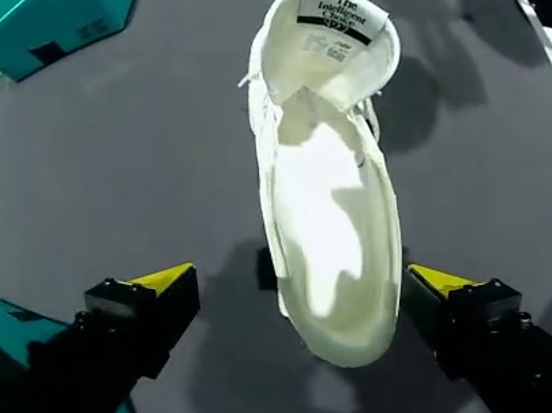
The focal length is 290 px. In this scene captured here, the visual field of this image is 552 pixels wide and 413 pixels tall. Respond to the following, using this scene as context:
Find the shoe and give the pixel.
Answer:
(326,180)

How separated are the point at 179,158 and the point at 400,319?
0.261 meters

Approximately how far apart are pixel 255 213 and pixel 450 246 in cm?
18.4

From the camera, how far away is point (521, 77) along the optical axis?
0.770ft

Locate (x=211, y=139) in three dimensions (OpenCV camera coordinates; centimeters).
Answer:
(-6.4, -6.4, 27.4)

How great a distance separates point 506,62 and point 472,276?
0.266 metres

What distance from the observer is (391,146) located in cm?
25.0

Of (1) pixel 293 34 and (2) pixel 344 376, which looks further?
(2) pixel 344 376

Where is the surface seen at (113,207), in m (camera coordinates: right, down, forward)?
(-0.179, 0.007, 0.282)

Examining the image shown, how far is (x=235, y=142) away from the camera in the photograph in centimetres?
27.0

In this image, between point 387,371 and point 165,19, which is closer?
point 387,371

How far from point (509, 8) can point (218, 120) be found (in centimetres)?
44.7

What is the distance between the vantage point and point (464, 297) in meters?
0.065

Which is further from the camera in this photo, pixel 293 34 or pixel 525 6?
pixel 525 6

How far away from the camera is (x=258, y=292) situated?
0.253 meters

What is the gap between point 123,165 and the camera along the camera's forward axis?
0.286 m

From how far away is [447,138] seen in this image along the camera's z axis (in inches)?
9.55

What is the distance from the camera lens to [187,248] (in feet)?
0.872
